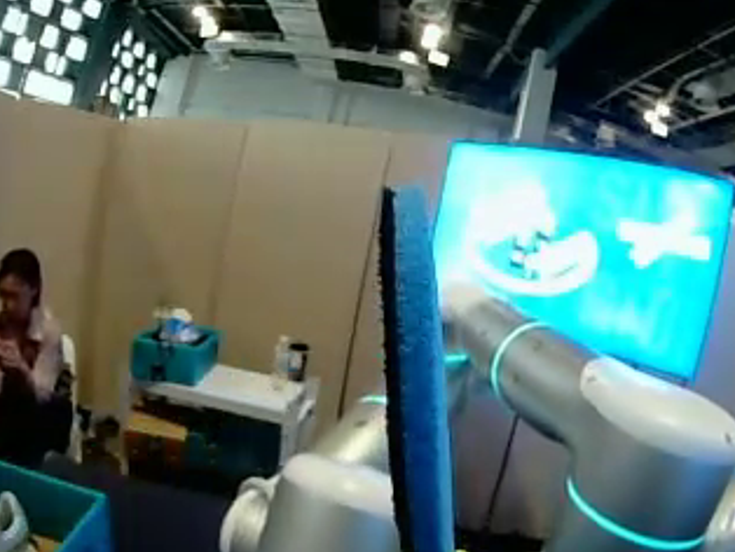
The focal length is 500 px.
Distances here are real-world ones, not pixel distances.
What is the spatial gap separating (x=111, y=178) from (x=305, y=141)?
121.2 centimetres

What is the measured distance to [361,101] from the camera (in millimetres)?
6683

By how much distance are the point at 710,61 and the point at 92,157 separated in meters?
5.38

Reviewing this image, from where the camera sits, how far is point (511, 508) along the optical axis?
2.19 meters

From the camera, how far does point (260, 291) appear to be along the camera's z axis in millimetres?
2397

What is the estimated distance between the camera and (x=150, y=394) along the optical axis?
6.283ft

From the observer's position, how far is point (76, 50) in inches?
177.06

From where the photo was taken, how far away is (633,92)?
5.28m

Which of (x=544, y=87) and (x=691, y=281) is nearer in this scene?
(x=691, y=281)

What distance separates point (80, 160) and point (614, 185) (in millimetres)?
2630

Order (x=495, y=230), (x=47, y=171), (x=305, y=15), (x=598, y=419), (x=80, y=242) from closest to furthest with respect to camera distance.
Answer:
(x=598, y=419), (x=495, y=230), (x=47, y=171), (x=80, y=242), (x=305, y=15)

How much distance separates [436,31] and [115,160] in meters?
4.21

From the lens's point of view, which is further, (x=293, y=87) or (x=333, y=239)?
(x=293, y=87)

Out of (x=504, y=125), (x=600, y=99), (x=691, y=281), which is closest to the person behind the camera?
(x=691, y=281)

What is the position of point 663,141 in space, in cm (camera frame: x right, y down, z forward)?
(396.2, -205.2, 582.8)

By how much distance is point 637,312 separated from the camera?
1376mm

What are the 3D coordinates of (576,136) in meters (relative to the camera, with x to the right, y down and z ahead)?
(2.798, -2.032, 6.266)

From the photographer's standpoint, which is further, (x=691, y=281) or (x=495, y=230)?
(x=495, y=230)

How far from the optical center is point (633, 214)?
1381 mm

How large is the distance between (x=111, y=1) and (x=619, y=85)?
19.947 ft

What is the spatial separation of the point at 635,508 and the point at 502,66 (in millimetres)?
6543

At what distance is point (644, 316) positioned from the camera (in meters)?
1.36

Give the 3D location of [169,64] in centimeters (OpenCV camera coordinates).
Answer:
(-304.5, -327.9, 662.0)
